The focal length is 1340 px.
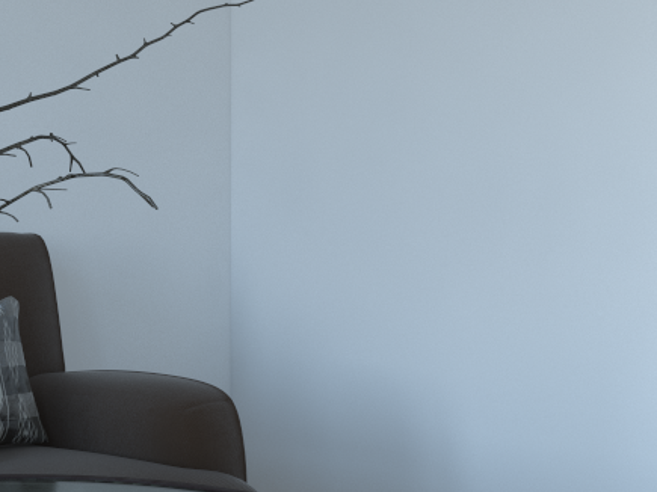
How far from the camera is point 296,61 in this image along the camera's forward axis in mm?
3511

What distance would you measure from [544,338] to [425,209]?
1.48ft

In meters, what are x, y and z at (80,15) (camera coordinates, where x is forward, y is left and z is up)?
(3.28, 0.59, 0.56)

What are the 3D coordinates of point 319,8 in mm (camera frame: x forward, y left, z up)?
(3452, 22, 611)

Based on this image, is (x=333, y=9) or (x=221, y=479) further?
(x=333, y=9)

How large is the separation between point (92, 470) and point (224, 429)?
0.30 metres

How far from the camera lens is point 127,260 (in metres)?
3.43

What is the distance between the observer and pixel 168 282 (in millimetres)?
3533

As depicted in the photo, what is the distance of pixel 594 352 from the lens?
9.73ft

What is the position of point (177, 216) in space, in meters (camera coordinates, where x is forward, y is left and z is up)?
(3.55, 0.39, 0.08)

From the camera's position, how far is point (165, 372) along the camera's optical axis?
3.54m

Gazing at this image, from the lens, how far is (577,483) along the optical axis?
301 cm

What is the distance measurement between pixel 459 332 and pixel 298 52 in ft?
2.85

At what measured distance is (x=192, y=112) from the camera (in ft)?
11.7

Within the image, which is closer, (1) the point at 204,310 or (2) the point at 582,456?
(2) the point at 582,456

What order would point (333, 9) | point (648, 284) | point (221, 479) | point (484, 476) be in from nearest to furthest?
point (221, 479) < point (648, 284) < point (484, 476) < point (333, 9)

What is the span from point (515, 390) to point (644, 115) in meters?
0.71

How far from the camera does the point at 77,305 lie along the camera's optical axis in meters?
3.31

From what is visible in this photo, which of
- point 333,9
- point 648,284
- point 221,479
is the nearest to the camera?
point 221,479

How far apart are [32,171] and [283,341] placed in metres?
0.82

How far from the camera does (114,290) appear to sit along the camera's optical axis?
340 cm

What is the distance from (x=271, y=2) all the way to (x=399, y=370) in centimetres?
104

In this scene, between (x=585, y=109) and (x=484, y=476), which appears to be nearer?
(x=585, y=109)
